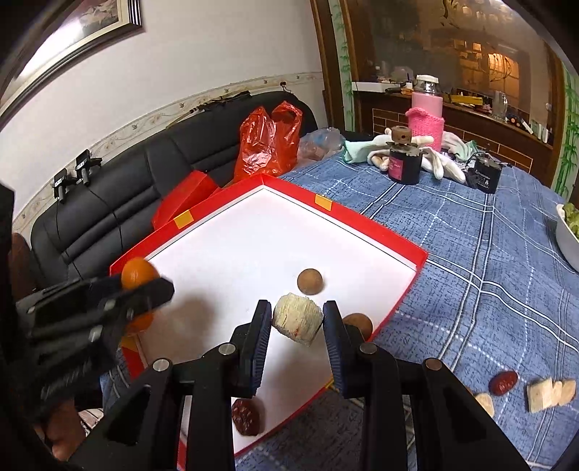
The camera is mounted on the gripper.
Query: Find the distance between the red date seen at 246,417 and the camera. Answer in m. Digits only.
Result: 0.115
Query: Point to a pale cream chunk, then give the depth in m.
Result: 296,318, 0.108 metres
